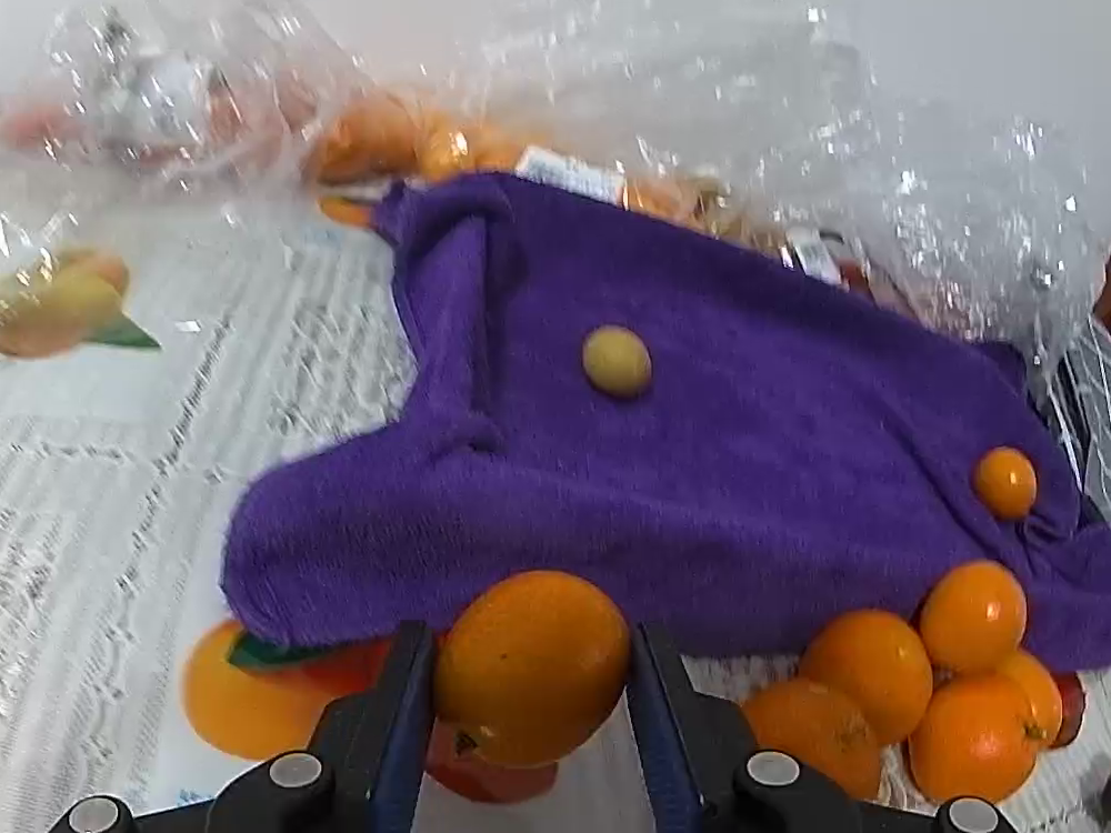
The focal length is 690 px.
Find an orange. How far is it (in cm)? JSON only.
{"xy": [533, 664], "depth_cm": 10.3}
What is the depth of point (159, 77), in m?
0.237
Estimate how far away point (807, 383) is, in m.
0.310
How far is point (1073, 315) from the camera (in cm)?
35.1
